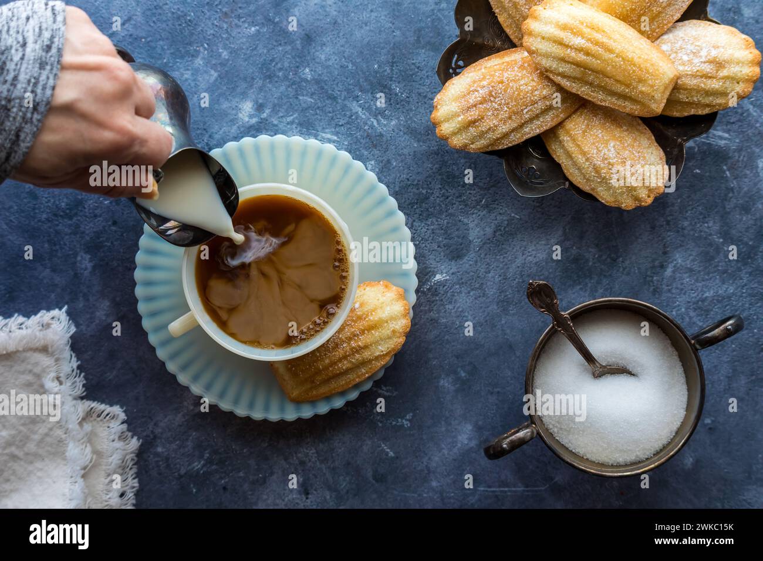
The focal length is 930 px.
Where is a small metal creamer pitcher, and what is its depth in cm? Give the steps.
Pixel: (182, 141)
Edges: (157, 68), (200, 243)
Size in the image = sqrt((200 - 157)^2 + (243 - 68)^2) = 180 px
Actual size: about 8.9 cm
Depth = focal length * actual size / size in the image = 930 * 8.9 / 180 = 46.0 cm
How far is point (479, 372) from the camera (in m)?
0.522
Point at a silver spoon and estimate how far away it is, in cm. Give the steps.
Pixel: (565, 326)
Edges: (529, 282), (632, 375)
Size in the image = sqrt((632 - 529)^2 + (375 - 282)^2) = 139 px
Actual size: about 7.2 cm
Depth = focal length * actual size / size in the image = 930 * 7.2 / 139 = 48.2 cm
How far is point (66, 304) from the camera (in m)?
0.518
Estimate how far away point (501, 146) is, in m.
0.491
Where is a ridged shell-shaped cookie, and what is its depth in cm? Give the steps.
Pixel: (500, 103)
Edges: (431, 117), (576, 95)
Size in the image = sqrt((576 - 431)^2 + (117 - 95)^2) = 147 px
Actual size: about 7.6 cm
Depth = focal length * actual size / size in the image = 930 * 7.6 / 147 = 48.1 cm
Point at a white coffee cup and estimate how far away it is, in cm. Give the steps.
Pixel: (229, 340)
Edges: (173, 335), (340, 218)
Size in the image = sqrt((340 - 173)^2 + (335 - 218)^2) = 204 px
Actual size: about 10.0 cm
Depth = focal length * actual size / size in the image = 930 * 10.0 / 204 = 45.6 cm
